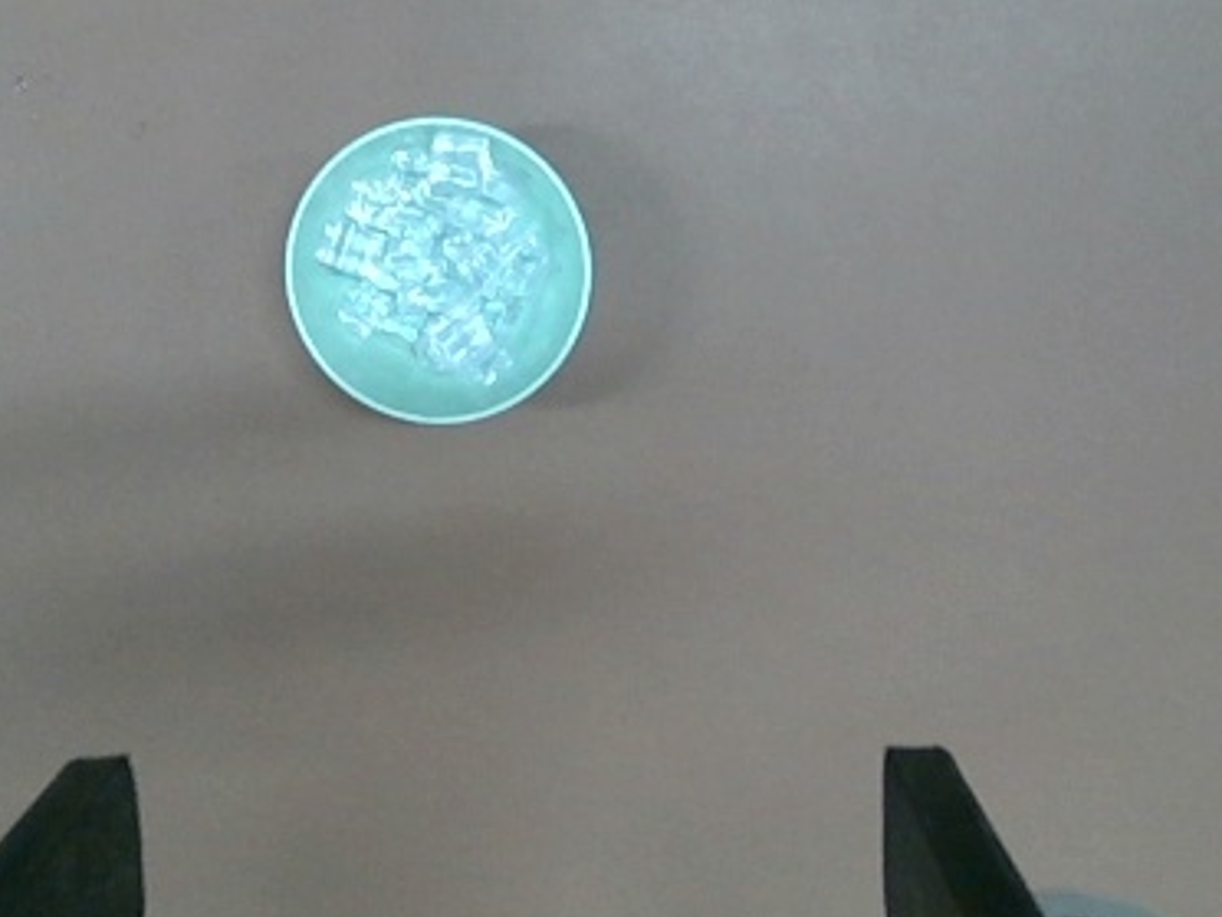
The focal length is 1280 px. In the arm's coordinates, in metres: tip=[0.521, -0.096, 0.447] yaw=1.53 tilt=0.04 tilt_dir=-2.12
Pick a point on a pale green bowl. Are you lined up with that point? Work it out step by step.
Pale green bowl: pixel (379, 373)
Going straight down, the gripper lands at: (598, 345)
Error right in the picture ≈ -0.099 m
Error up in the picture ≈ -0.007 m
Picture right, in the arm's axes = (cos(yaw), sin(yaw)) = (cos(1.53), sin(1.53)) = (0.041, 0.999)
Picture up, in the arm's axes = (-sin(yaw), cos(yaw)) = (-0.999, 0.041)
Move = error right × picture right + error up × picture up = -0.099 × (0.041, 0.999) + (-0.007) × (-0.999, 0.041) = (0.003, -0.099) m
Target = tip + move = (0.521, -0.096) + (0.003, -0.099) = (0.524, -0.195) m
Distance to move = √(0.003² + (-0.099)²) = 0.099 m
Lined up (within 0.02 m)? 0.099 ≥ 0.02, so no
